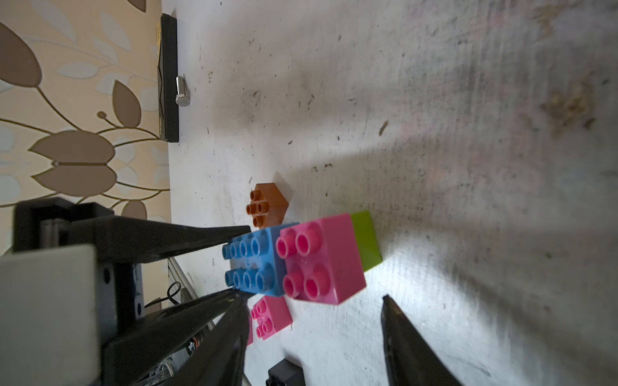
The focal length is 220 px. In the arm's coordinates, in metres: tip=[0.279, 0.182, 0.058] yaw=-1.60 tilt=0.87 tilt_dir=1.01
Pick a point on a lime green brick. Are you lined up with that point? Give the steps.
Lime green brick: at (366, 240)
Where the gripper would land, going straight down: (378, 273)
Error right in the image ~ -0.003 m
Error up in the image ~ 0.020 m
Image right, in the arm's axes = (cos(yaw), sin(yaw)) = (cos(-1.60), sin(-1.60)) = (-0.029, -1.000)
Image up, in the arm's axes = (-sin(yaw), cos(yaw)) = (1.000, -0.029)
Move = error right * image right + error up * image up = -0.003 * (-0.029, -1.000) + 0.020 * (1.000, -0.029) = (0.020, 0.002) m
New position = tip + move = (0.279, 0.182) + (0.020, 0.002) = (0.299, 0.184) m
Length of the move = sqrt(0.020**2 + 0.002**2) = 0.02010 m
Lined up (within 0.02 m)? 0.02010 >= 0.02, so no
